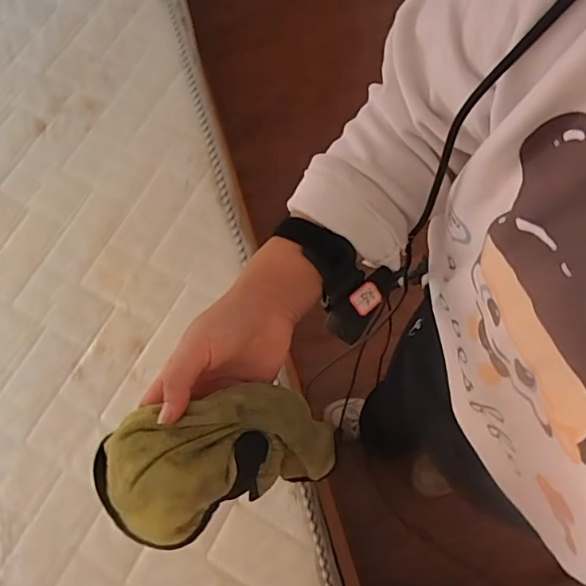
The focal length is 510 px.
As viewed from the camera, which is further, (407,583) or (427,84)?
(407,583)

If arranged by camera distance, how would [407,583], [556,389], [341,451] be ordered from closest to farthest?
1. [556,389]
2. [407,583]
3. [341,451]

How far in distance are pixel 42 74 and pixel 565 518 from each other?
1383 mm

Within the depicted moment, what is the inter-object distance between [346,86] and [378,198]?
167.7 centimetres

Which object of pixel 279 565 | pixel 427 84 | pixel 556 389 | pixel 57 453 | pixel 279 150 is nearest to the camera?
pixel 556 389

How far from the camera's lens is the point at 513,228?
27.7cm

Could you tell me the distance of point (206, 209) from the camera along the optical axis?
1.099 m

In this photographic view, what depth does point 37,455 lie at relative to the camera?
0.938 metres

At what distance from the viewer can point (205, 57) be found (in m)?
1.569

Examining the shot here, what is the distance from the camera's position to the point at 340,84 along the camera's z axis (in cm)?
189.7

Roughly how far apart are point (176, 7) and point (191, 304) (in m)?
0.854

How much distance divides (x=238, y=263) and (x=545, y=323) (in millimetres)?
857

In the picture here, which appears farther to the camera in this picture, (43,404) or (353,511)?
(353,511)

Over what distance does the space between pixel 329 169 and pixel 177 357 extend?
0.185 m

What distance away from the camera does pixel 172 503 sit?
1.070 feet

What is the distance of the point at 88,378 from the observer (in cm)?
98.5

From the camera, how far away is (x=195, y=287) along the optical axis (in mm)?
1048

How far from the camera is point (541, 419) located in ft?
0.963

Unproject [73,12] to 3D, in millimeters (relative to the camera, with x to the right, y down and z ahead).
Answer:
(-553, -708, 1300)

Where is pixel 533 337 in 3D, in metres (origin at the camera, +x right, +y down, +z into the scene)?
(0.132, 0.024, 0.275)

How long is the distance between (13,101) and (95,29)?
10.60 inches

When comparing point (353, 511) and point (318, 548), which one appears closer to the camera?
point (318, 548)

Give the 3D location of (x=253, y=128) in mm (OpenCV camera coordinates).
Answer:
(-127, -530, 1644)
